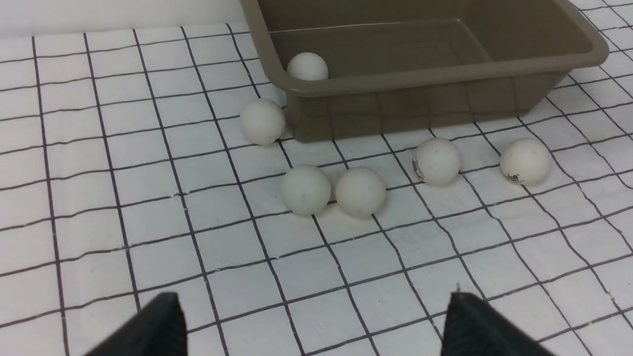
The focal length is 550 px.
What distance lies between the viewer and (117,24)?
574mm

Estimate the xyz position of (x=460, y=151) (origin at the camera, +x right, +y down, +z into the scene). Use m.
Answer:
(0.133, -0.025, 0.517)

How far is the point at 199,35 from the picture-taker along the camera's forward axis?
0.58 meters

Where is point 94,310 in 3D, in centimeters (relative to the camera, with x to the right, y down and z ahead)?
(-15.0, 9.0, 37.0)

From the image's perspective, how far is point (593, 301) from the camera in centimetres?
42.5

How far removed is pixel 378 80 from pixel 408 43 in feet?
0.72

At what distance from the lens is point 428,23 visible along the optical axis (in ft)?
2.15

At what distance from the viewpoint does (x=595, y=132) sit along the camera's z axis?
56.0cm

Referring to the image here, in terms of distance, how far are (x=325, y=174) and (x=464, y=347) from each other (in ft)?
1.11

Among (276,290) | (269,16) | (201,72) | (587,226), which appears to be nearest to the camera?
(276,290)

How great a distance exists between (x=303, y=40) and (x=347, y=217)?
0.24 m

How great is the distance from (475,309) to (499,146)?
45.0 centimetres

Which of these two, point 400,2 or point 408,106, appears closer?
point 408,106

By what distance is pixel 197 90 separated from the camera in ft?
1.74

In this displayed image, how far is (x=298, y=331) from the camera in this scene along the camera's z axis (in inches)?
14.85

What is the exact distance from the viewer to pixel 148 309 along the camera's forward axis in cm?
10.4

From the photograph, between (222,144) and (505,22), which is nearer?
(222,144)

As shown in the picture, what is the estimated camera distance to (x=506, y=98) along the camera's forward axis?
1.684 feet

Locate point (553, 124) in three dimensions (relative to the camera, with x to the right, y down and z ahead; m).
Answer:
(0.235, -0.053, 0.559)

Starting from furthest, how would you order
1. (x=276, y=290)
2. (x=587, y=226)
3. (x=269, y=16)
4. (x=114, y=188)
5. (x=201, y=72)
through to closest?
(x=269, y=16)
(x=201, y=72)
(x=587, y=226)
(x=114, y=188)
(x=276, y=290)

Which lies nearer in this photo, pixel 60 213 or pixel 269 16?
pixel 60 213

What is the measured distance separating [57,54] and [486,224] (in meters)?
0.43

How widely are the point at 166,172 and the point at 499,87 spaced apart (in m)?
0.29
